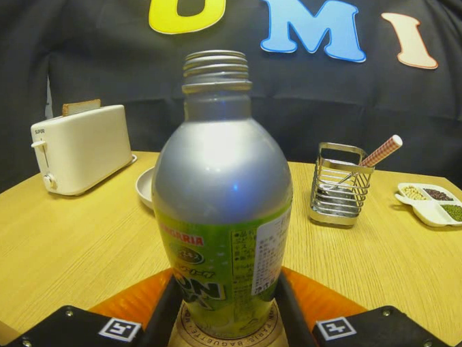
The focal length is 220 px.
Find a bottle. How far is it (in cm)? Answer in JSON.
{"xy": [221, 174], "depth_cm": 7.3}
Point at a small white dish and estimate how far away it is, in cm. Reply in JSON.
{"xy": [145, 180], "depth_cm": 33.3}
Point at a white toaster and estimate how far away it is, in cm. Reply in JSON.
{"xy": [81, 148], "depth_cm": 31.6}
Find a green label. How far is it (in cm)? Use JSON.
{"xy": [223, 255], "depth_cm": 8.2}
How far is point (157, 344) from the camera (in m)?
0.068
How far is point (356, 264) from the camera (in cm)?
19.1
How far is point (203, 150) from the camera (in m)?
0.076
